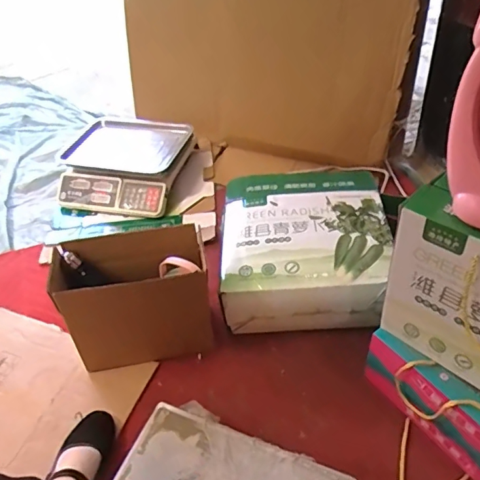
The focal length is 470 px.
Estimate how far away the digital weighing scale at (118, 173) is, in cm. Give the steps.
Edges: (60, 157), (189, 157)
True span ≈ 38.3 cm
Span in the image = 189 − 60 = 129 px
Distance = focal length × true span / span in the image = 470 × 38.3 / 129 = 139.5 cm
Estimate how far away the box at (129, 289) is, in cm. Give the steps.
Edges: (48, 294), (207, 269)
True span ≈ 31.5 cm
Span in the image = √((207 − 48)² + (294 − 269)²) = 161 px
Distance = focal length × true span / span in the image = 470 × 31.5 / 161 = 92.0 cm
